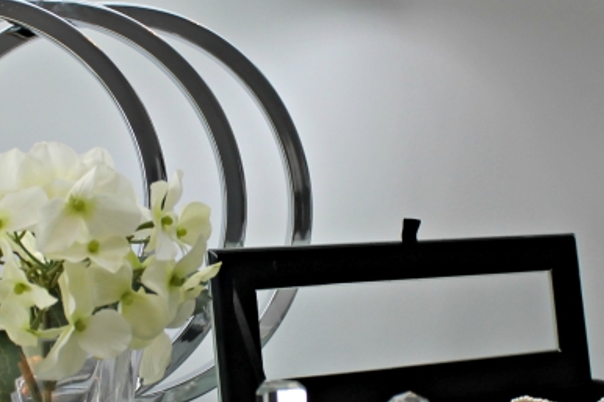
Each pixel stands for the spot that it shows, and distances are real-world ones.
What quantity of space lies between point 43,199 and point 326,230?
521 millimetres

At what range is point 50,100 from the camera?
45.8 inches

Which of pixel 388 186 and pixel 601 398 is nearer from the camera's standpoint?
pixel 601 398

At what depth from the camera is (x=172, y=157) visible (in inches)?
44.0

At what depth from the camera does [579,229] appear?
0.94 m

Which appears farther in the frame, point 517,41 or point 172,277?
point 517,41

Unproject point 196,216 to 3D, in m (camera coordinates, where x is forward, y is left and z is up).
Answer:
(0.64, 0.06, -0.01)

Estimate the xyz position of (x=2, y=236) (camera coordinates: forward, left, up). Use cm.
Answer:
(57, 16, -2)

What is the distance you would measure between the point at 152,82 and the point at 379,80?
248mm

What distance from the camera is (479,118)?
980 mm

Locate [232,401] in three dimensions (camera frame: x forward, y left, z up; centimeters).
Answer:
(66, 4, -12)

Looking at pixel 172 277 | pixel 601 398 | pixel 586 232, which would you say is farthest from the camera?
pixel 586 232

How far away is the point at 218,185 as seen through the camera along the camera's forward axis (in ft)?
3.60

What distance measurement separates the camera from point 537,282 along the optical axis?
3.14 feet

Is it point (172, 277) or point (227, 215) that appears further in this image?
point (227, 215)

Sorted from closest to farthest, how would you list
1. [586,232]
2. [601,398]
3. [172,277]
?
[172,277] → [601,398] → [586,232]

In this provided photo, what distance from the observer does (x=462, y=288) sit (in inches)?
38.8

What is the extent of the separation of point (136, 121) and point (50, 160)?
0.85 feet

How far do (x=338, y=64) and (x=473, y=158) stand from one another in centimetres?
16

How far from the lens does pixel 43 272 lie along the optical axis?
0.59m

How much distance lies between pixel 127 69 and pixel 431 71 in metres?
0.33

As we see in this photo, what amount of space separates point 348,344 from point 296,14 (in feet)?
1.06

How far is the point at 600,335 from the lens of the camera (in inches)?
37.0
